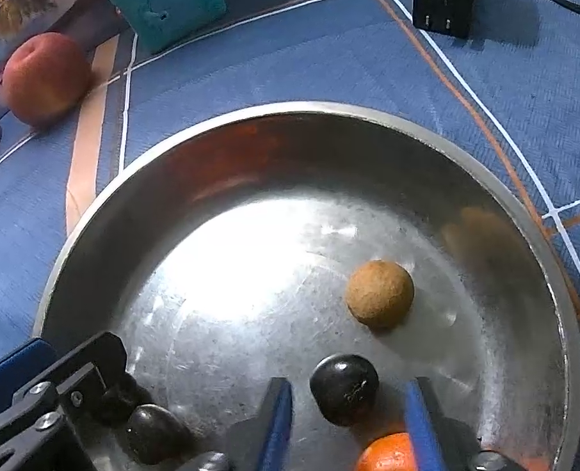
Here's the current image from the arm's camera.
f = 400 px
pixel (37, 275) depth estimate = 20.6 centimeters.
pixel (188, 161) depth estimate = 18.0 centimeters.
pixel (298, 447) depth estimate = 14.0 centimeters.
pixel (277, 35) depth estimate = 24.1 centimeters.
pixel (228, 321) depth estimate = 16.9 centimeters.
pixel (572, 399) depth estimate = 9.4 centimeters.
